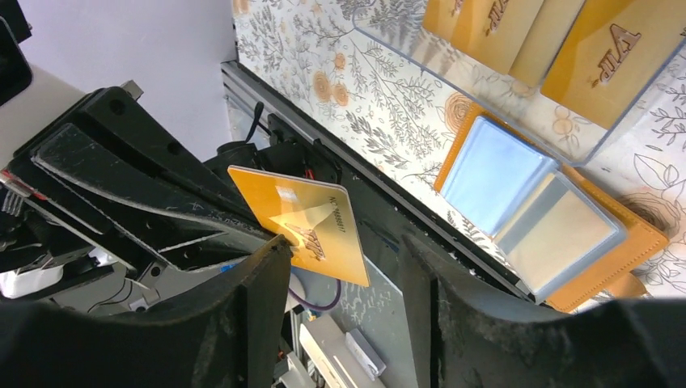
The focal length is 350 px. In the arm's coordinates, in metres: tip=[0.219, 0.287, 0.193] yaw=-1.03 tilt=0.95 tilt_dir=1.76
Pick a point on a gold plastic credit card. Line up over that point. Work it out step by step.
Gold plastic credit card: pixel (301, 208)
Spot straight below the gripper: (352, 237)
Offset right in the image: about -0.017 m
Offset up in the image: about 0.013 m
Image right, in the arm's axes = (cos(yaw), sin(yaw)) = (cos(-1.03), sin(-1.03)) = (0.515, -0.857)
Image up, in the arm's axes = (-sin(yaw), cos(yaw)) = (0.857, 0.515)
Move = offset right * image right + offset up * image up = -0.017 * (0.515, -0.857) + 0.013 * (0.857, 0.515) = (0.002, 0.021) m
Target = tip + move = (0.219, 0.287) + (0.002, 0.021) = (0.221, 0.308) m
Length of the move = sqrt(0.002^2 + 0.021^2) = 0.021 m
Lined up already (within 0.02 m)? 0.021 >= 0.02, so no
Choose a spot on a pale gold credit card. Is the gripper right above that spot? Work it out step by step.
Pale gold credit card: pixel (624, 36)
Spot straight below the gripper: (352, 237)
Offset right in the image: about 0.020 m
Offset up in the image: about 0.065 m
Image right, in the arm's axes = (cos(yaw), sin(yaw)) = (cos(-1.03), sin(-1.03)) = (0.515, -0.857)
Image up, in the arm's axes = (-sin(yaw), cos(yaw)) = (0.857, 0.515)
Move = offset right * image right + offset up * image up = 0.020 * (0.515, -0.857) + 0.065 * (0.857, 0.515) = (0.066, 0.016) m
Target = tip + move = (0.219, 0.287) + (0.066, 0.016) = (0.285, 0.303) m
Length of the move = sqrt(0.066^2 + 0.016^2) = 0.068 m
Lined up (within 0.02 m)? 0.068 >= 0.02, so no
